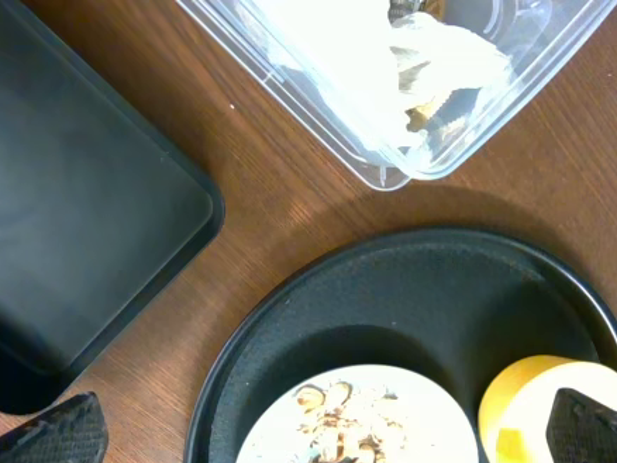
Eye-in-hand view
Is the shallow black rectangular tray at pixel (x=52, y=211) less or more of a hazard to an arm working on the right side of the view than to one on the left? less
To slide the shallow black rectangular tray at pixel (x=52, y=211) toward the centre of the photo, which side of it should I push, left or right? left
